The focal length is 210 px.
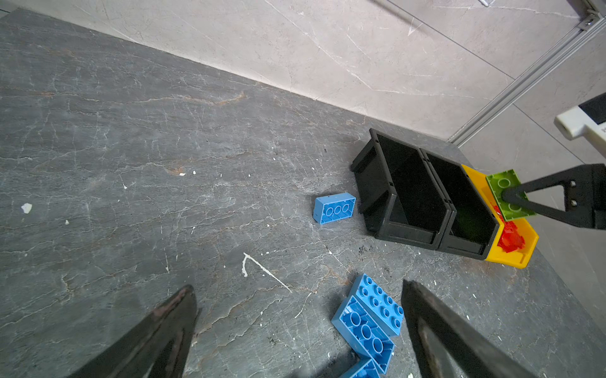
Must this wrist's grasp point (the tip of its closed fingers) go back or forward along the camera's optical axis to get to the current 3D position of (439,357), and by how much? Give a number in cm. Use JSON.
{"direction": "back", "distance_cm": 1.8}

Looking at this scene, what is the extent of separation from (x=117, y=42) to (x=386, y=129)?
616 millimetres

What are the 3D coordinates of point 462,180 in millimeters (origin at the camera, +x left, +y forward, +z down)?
(-333, 443, 2)

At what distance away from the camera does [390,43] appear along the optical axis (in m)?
0.504

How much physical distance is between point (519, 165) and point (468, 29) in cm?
42.3

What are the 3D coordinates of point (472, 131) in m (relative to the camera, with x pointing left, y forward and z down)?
(-0.602, 0.748, -0.158)

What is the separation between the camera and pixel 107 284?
187 mm

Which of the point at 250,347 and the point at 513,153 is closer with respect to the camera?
the point at 250,347

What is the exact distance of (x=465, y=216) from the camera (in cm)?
42.2

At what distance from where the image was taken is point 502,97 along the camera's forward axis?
67.6cm

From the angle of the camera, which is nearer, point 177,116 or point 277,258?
point 277,258

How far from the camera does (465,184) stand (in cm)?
43.4

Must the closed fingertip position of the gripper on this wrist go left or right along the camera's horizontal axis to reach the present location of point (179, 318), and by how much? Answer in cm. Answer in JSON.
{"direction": "left", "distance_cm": 4.8}

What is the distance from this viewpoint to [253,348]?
201 millimetres

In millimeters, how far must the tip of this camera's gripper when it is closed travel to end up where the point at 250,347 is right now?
153

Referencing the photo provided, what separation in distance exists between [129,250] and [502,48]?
88.7 centimetres

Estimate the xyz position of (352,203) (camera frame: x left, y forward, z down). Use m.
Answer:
(-0.078, 0.330, 0.035)

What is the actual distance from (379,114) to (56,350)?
0.715 metres

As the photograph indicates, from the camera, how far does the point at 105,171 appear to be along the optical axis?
24.0 cm

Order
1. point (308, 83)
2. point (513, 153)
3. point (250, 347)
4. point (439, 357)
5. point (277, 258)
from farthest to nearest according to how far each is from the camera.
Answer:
point (513, 153), point (308, 83), point (277, 258), point (250, 347), point (439, 357)

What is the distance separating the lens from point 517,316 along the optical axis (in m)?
0.371

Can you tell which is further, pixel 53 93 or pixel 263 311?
pixel 53 93

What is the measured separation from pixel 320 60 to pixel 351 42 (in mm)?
77

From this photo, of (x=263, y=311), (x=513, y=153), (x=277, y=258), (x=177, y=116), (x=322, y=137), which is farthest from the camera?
(x=513, y=153)

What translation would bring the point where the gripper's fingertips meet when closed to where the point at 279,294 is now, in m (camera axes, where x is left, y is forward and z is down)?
(0.026, 0.143, 0.070)

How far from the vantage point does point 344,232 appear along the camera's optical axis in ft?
1.070

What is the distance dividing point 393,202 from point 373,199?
0.119 ft
